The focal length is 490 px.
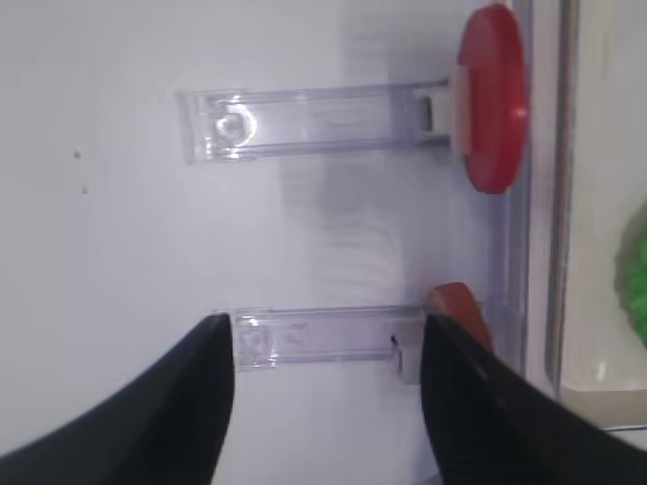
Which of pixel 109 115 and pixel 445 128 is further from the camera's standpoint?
pixel 109 115

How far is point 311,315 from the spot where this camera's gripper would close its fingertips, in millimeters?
179

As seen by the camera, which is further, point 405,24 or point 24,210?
point 24,210

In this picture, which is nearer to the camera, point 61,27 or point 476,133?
point 476,133

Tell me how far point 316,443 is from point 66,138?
0.24 m

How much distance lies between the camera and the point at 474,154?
22.4cm

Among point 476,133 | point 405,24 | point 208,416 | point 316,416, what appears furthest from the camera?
point 316,416

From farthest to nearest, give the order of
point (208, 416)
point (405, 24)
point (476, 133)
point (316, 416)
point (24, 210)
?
point (316, 416) → point (24, 210) → point (405, 24) → point (476, 133) → point (208, 416)

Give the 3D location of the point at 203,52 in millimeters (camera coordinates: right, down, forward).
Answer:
(-64, -89, 263)

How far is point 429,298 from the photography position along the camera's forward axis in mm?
272

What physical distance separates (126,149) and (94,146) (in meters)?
0.02

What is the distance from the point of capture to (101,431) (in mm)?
70

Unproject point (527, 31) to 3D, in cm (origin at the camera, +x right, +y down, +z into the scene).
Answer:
(10.4, -9.7, 25.8)

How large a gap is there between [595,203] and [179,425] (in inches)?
10.59

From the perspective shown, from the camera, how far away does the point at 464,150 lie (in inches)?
8.97

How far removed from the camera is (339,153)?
275 mm

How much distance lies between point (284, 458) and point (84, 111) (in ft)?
0.79

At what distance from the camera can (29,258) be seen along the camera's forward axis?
11.44 inches

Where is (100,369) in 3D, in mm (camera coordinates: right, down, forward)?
(-138, 92, 307)

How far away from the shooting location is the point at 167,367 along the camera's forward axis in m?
0.09

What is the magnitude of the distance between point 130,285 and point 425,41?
216mm

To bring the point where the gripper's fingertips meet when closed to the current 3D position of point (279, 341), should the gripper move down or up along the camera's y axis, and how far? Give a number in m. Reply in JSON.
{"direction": "down", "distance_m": 0.046}

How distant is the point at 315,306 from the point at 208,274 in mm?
66

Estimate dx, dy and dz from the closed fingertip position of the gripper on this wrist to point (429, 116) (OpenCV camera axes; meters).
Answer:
(0.049, -0.078, 0.119)

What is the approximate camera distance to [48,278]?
293mm

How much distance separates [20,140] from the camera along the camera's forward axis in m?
0.28

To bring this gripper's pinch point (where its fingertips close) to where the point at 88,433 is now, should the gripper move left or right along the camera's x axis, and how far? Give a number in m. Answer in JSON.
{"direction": "left", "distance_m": 0.034}
